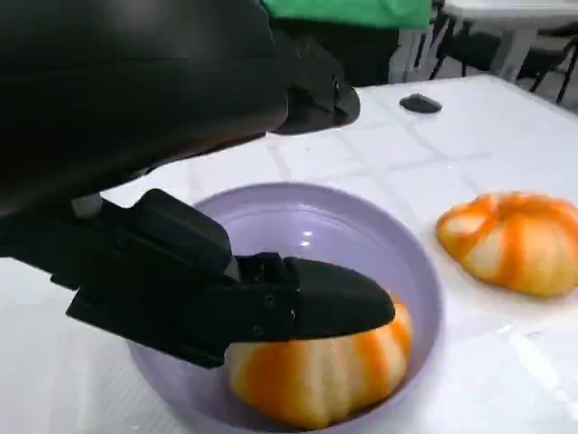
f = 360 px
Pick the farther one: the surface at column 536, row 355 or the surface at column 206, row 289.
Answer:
the surface at column 536, row 355
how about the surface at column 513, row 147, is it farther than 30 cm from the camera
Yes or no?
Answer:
yes
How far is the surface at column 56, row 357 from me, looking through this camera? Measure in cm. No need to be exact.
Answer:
21 cm
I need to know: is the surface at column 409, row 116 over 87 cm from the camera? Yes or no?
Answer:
no
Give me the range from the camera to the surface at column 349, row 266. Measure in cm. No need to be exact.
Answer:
26 cm
